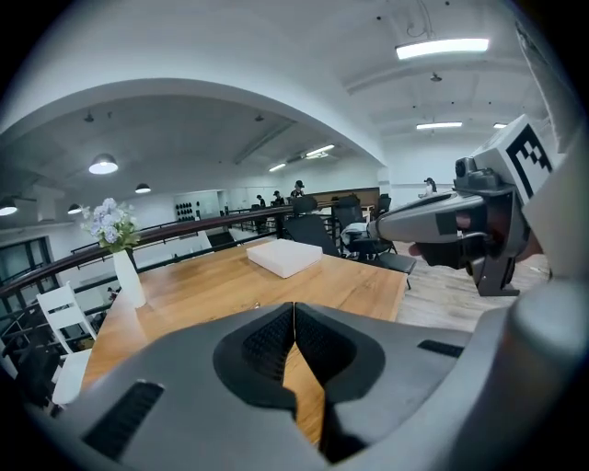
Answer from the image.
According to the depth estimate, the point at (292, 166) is 5.88 m from the camera.
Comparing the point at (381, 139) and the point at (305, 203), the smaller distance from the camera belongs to the point at (305, 203).
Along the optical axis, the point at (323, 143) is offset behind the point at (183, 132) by 1.93 m.
